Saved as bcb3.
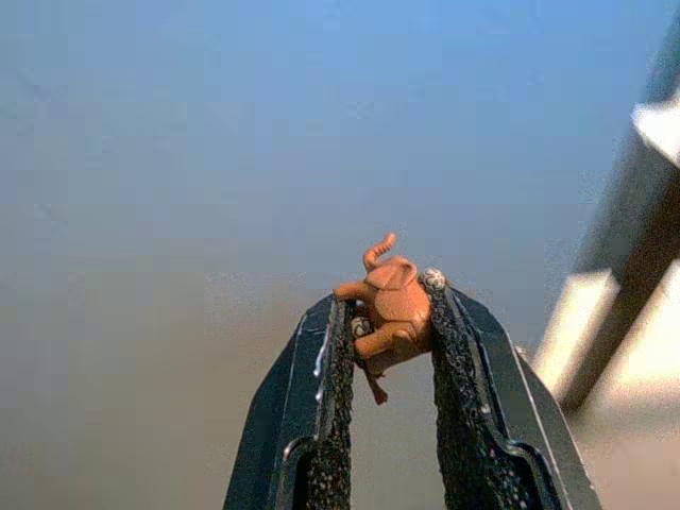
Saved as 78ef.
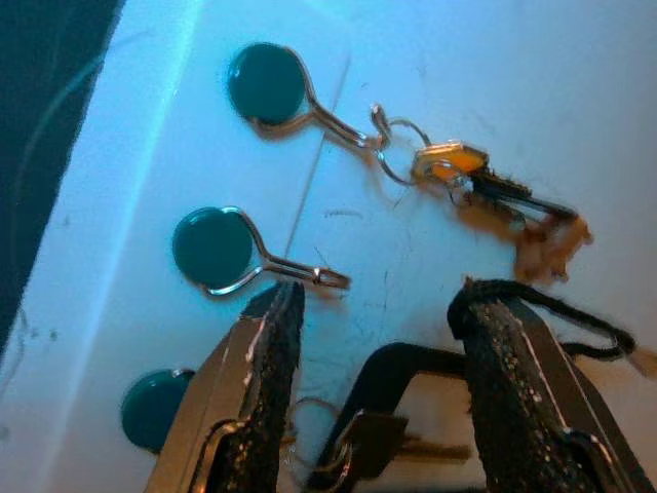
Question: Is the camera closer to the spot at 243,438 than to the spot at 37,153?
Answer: yes

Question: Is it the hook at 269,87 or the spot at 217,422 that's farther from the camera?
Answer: the hook at 269,87

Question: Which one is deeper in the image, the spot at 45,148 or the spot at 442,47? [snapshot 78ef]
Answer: the spot at 442,47

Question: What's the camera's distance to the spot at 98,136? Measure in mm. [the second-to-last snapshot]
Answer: 221 mm

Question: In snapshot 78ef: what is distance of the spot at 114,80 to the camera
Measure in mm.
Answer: 99 mm

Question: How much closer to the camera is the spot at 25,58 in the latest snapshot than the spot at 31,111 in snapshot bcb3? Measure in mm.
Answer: 117 mm

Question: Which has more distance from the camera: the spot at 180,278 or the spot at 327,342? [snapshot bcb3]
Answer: the spot at 180,278

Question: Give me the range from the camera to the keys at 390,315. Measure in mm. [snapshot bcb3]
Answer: 98 mm

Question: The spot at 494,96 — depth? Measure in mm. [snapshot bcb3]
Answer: 215 mm

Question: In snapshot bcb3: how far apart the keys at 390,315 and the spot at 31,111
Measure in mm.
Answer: 215 mm

